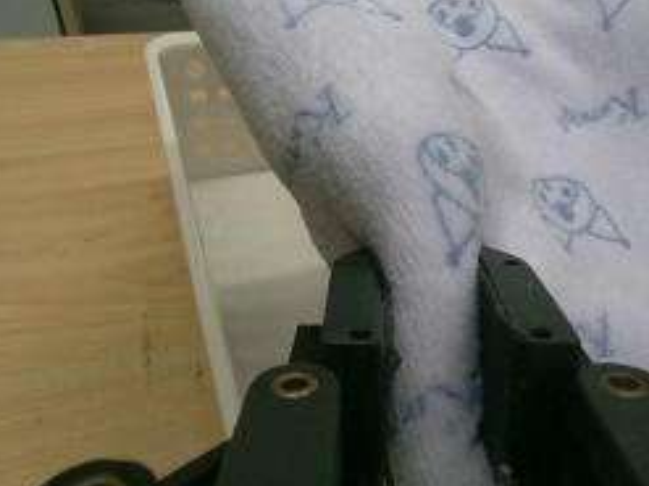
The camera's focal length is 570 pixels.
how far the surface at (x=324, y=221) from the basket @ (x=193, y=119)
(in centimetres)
22 centimetres.
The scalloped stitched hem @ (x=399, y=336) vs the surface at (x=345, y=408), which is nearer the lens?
The camera can't see the scalloped stitched hem from here.
